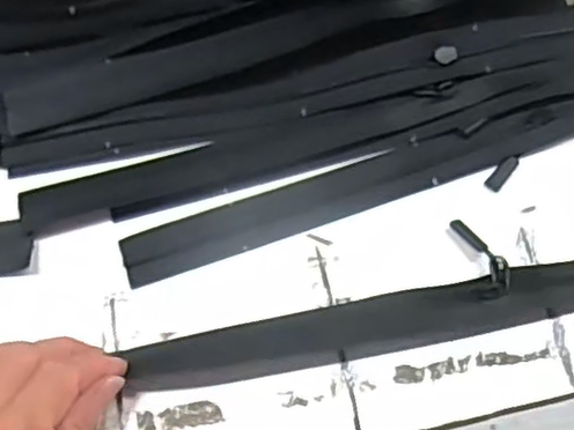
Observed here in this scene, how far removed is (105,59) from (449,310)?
247 millimetres

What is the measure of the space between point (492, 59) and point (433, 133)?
0.058m

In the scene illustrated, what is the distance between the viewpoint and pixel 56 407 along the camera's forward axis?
1.073ft

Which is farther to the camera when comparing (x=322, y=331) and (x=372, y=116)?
(x=372, y=116)

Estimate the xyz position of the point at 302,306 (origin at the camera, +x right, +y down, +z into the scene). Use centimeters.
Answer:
(0.8, 4.9, 39.9)

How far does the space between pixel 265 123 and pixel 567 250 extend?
0.607 ft

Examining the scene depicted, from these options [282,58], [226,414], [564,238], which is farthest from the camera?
[282,58]

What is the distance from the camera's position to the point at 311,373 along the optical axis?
383 mm

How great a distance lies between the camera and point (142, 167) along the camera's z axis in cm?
43.3

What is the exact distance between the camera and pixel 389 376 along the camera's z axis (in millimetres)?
383

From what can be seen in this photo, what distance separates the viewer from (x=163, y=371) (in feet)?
1.268

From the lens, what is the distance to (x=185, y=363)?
388 mm

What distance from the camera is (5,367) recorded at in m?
0.336

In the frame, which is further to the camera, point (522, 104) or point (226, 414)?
point (522, 104)

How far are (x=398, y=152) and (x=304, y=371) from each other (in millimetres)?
140

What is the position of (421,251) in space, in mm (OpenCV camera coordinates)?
(74, 20, 413)

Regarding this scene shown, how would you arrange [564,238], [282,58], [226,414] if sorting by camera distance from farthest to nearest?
[282,58] → [564,238] → [226,414]

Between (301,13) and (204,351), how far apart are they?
210 millimetres

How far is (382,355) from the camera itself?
1.273 feet

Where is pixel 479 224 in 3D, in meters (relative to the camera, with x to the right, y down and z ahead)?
(0.108, 0.006, 0.418)

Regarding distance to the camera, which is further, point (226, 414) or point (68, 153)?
point (68, 153)

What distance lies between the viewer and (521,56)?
1.462ft

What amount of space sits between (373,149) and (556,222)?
4.36 inches
